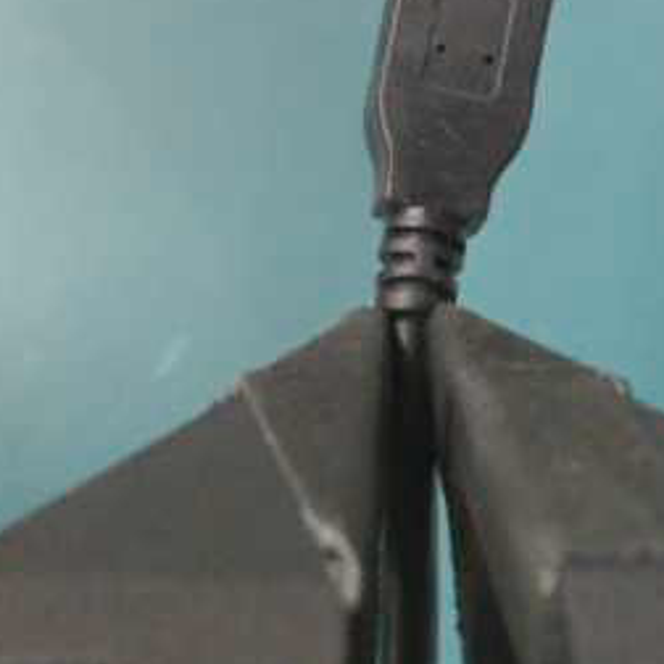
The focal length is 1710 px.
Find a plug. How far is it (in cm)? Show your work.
Position in the image: (459, 80)
Opposite edges: (374, 70), (533, 99)
Apparent size = √((533 − 374)² + (99 − 70)²) = 162 px
Actual size ≈ 1.5 cm
Distance from the camera = focal length × actual size / apparent size = 1710 × 1.5 / 162 = 15.8 cm
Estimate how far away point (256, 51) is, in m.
0.266
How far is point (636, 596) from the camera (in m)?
0.079
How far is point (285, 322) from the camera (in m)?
0.249
